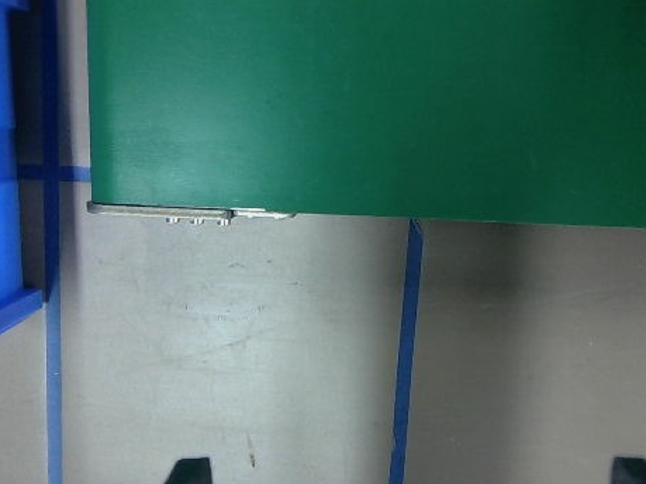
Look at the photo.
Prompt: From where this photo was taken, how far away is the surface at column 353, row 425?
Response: Around 45.7 cm.

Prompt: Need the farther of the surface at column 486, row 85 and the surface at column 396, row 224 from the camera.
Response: The surface at column 396, row 224 is more distant.

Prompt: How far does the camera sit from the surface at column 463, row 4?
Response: Around 33.8 cm.

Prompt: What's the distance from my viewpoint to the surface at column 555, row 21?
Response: Depth: 33.7 cm.

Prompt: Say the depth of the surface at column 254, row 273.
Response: Depth: 44.1 cm.

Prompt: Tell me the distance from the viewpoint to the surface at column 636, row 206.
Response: I'd say 35.1 cm.

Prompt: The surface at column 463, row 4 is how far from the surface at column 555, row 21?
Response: roughly 5.0 cm

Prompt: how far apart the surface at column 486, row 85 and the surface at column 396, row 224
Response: ~11.8 cm

